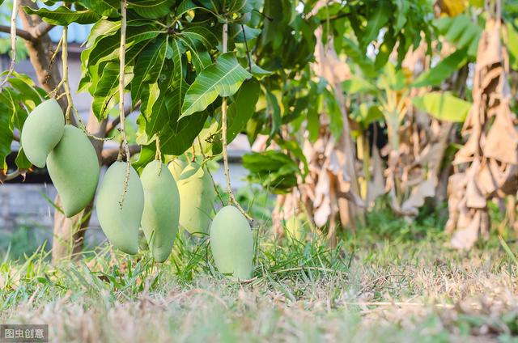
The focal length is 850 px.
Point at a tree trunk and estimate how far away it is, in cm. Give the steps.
Position in the image: (81, 221)
Edges: (61, 258), (102, 120)
Size in the image = sqrt((102 - 61)^2 + (258 - 120)^2) = 144 px
True size: about 32.2 cm
Distance from the camera = focal length * true size / size in the image = 850 * 32.2 / 144 = 190.1 cm
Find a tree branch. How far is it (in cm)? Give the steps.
Position in the image: (115, 152)
Edges: (101, 158), (139, 147)
Size in the image = sqrt((139 - 101)^2 + (158 - 147)^2) = 40 px
True size: about 9.1 cm
Distance from the camera = focal length * true size / size in the image = 850 * 9.1 / 40 = 193.4 cm
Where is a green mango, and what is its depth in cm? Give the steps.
Position in the image: (159, 209)
Edges: (157, 160), (163, 261)
Size in the image = sqrt((163 - 157)^2 + (261 - 160)^2) = 101 px
True size: about 13.6 cm
Distance from the camera = focal length * true size / size in the image = 850 * 13.6 / 101 = 114.5 cm
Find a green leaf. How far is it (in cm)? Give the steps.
Position in the image: (63, 15)
Edges: (25, 12), (99, 19)
Size in the image = sqrt((99 - 25)^2 + (19 - 12)^2) = 74 px
True size: about 10.3 cm
Distance from the camera = focal length * true size / size in the image = 850 * 10.3 / 74 = 118.3 cm
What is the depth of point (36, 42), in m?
1.684
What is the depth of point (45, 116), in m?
1.075
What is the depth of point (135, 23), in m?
1.219
